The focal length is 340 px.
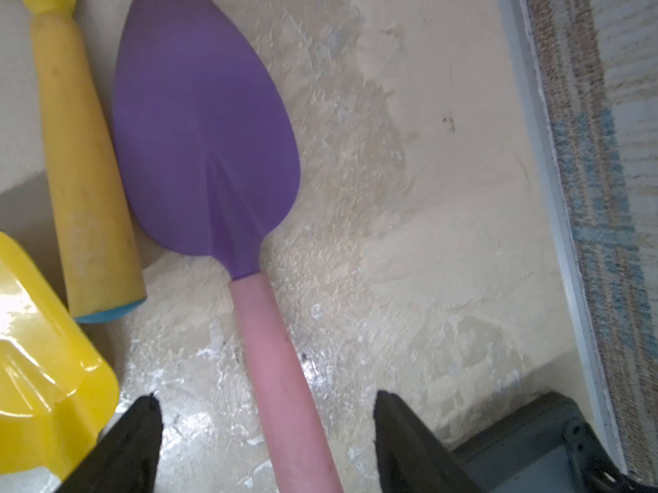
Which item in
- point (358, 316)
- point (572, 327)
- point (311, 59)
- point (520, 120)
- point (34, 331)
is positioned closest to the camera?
point (34, 331)

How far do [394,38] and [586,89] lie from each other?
135mm

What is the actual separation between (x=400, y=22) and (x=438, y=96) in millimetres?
39

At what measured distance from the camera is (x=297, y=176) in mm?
156

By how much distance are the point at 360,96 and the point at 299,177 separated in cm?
4.8

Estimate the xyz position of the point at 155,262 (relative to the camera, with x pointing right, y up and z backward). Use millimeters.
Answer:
(-77, -7, -139)

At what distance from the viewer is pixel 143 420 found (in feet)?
0.261

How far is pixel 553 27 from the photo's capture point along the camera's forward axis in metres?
0.228

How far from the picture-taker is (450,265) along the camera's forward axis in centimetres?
19.5

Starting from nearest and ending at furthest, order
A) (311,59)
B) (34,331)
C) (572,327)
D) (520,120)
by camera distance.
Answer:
(34,331)
(311,59)
(520,120)
(572,327)

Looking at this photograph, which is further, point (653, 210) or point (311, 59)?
point (653, 210)

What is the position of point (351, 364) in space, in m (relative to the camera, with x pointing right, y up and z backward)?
(0.009, -0.055, -0.180)

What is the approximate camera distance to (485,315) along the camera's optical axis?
0.675 feet

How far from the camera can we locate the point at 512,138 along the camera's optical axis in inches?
7.91

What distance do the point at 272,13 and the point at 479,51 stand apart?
0.361 feet

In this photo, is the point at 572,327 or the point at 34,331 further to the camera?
the point at 572,327

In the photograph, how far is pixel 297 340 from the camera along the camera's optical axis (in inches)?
6.62

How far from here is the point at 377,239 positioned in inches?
6.98

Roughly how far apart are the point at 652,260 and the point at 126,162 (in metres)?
0.299

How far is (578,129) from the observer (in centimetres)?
24.4

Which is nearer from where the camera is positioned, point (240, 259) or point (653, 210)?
point (240, 259)

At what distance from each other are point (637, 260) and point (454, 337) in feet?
0.453

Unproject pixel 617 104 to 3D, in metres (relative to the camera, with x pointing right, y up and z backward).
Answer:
(0.160, 0.076, -0.223)
